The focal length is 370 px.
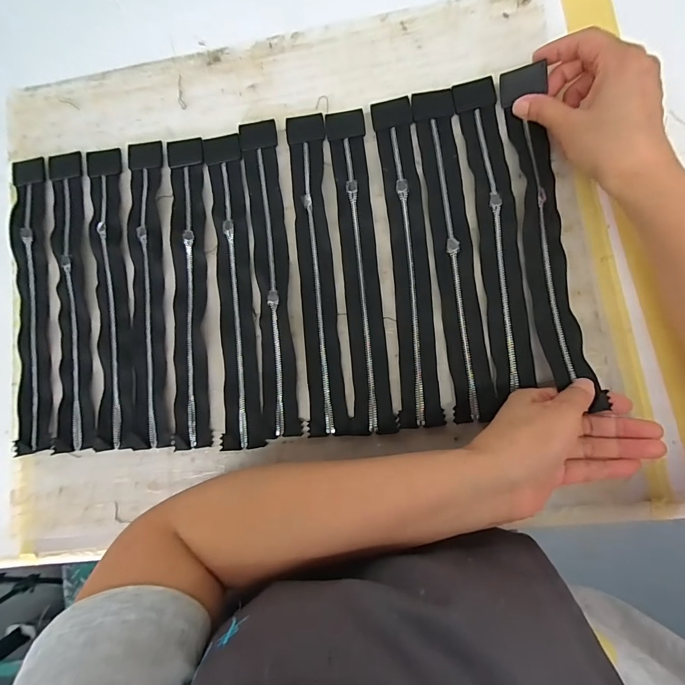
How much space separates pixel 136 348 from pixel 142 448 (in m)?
0.091

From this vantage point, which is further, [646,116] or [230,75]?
[230,75]

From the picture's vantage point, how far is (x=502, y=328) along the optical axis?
307mm

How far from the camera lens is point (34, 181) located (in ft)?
1.222

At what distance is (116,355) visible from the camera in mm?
350

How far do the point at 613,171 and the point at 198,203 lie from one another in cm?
34.5

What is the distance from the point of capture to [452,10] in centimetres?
34.0

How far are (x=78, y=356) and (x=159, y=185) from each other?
184 millimetres

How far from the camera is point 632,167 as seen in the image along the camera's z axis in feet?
0.843

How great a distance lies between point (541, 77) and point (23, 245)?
503mm

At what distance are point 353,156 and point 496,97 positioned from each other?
134 mm

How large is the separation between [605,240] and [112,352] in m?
0.450

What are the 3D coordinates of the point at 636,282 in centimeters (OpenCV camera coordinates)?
(23.7, -4.8, 29.9)

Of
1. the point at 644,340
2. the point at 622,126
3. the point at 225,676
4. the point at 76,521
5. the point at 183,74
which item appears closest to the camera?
the point at 225,676

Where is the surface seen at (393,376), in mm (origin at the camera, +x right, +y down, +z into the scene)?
(43, 29, 313)

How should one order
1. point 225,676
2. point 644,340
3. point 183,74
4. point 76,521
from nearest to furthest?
point 225,676
point 644,340
point 76,521
point 183,74

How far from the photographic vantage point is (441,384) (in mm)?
308

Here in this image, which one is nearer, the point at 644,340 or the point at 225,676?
the point at 225,676

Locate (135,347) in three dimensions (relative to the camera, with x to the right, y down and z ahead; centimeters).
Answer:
(-19.3, 0.5, 34.4)

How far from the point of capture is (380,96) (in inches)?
13.41

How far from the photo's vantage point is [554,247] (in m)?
0.307

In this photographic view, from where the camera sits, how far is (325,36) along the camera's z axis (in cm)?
35.6

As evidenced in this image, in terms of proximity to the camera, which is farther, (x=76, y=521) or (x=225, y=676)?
(x=76, y=521)
